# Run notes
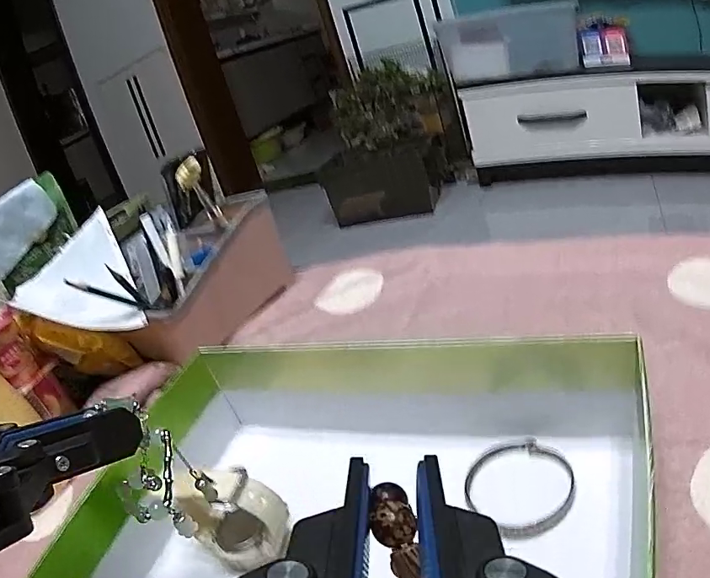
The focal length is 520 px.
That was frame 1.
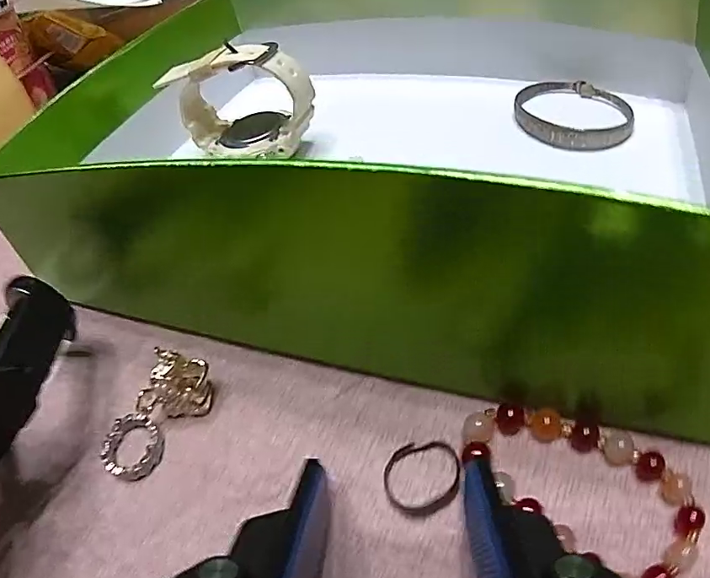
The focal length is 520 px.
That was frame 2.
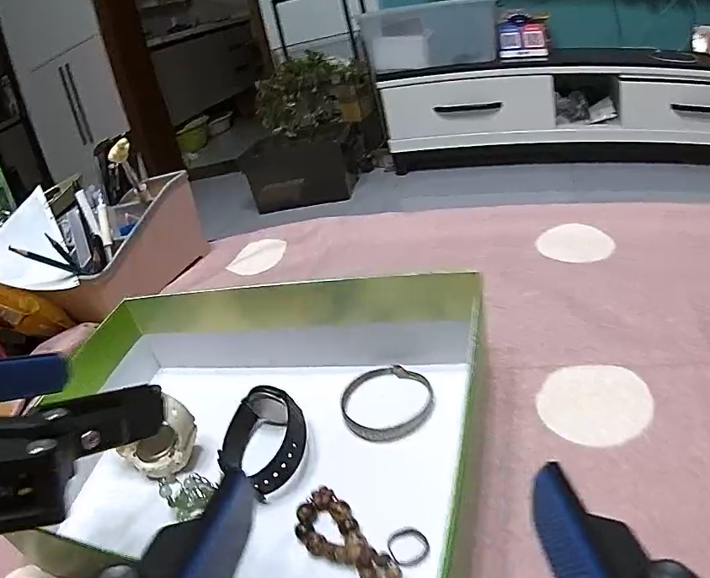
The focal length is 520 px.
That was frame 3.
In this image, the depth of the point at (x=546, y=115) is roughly 1.64 meters.
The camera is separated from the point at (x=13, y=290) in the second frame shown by 0.15 meters.
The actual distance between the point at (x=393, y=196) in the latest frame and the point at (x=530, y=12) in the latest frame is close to 0.92 meters.
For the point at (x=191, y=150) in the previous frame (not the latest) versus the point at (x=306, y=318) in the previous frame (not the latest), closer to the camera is the point at (x=306, y=318) in the previous frame (not the latest).
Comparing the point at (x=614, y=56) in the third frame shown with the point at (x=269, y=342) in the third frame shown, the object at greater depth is the point at (x=614, y=56) in the third frame shown.
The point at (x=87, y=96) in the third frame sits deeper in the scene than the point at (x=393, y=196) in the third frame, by 0.65 meters.
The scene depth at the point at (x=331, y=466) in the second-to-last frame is 0.14 meters.
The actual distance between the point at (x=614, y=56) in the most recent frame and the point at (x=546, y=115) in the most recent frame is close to 0.36 meters.
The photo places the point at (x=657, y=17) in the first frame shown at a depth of 1.48 meters.
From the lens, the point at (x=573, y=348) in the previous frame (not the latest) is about 0.11 meters away.
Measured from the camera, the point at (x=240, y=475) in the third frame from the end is 0.25 meters away.
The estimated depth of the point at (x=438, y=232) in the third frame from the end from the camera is 1.66 meters.
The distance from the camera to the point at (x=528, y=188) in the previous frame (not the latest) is 0.08 meters.
